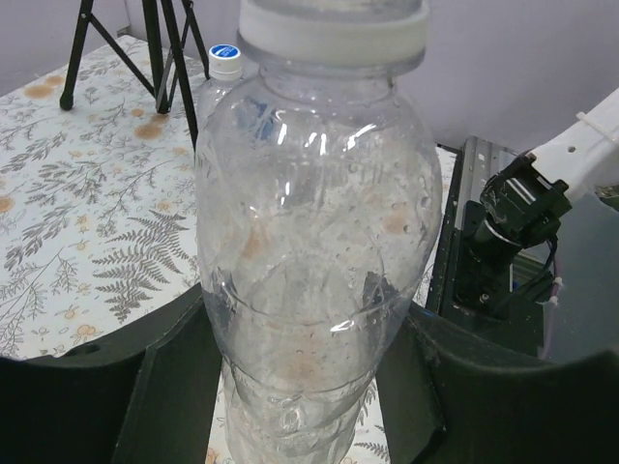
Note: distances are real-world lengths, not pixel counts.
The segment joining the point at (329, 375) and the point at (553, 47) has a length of 703 mm.
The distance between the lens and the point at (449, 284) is 489 mm.
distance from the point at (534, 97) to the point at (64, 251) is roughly 741 mm
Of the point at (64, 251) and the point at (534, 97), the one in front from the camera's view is the point at (64, 251).
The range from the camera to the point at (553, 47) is 578 mm.
